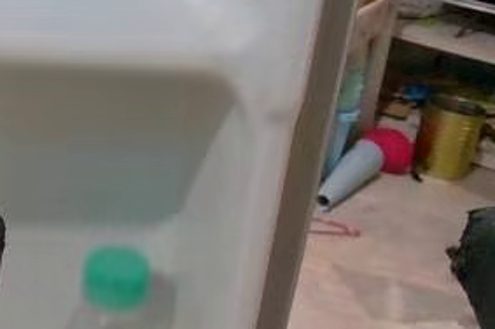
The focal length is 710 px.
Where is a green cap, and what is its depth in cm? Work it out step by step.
Position in the image: (118, 272)
Edge pixels: (84, 279), (149, 279)
Apparent size = 149 - 84 = 65 px
Actual size ≈ 2.8 cm
Distance = focal length × actual size / apparent size = 710 × 2.8 / 65 = 30.6 cm
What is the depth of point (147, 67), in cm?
23.1
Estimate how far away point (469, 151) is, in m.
1.60
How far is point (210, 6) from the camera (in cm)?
24.5
